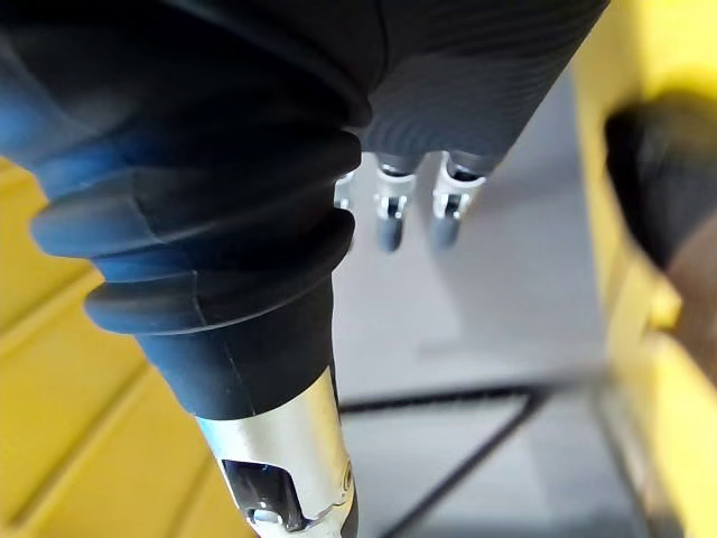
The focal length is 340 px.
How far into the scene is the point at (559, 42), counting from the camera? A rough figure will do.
Somewhere near 6 cm.
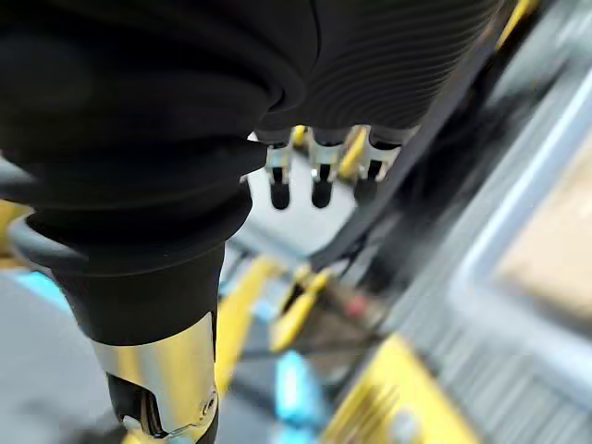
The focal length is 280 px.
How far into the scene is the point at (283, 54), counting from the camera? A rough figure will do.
Somewhere near 5 cm.
